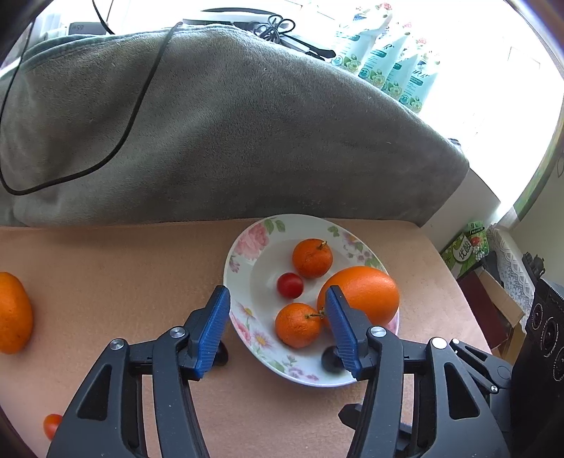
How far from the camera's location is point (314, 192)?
235 mm

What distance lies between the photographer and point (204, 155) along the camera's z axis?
0.150 meters

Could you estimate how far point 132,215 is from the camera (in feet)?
0.548

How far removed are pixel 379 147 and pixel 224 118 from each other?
16.8cm

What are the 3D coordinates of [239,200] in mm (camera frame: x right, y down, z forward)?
(-37, -31, 204)

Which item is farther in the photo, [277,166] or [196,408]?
[277,166]

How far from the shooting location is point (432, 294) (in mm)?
265

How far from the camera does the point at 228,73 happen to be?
11.8cm

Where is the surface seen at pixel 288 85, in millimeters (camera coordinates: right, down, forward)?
(8, -111, 134)

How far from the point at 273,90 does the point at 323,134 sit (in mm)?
65

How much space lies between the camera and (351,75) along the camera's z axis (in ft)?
0.503

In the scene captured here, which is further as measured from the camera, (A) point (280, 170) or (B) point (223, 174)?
(A) point (280, 170)

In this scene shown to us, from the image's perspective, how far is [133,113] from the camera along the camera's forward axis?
0.331 ft

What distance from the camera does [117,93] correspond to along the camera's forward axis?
9.7cm

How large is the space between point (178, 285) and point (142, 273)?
37 mm

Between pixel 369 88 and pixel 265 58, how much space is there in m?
0.106

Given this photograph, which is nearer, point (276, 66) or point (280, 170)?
point (276, 66)
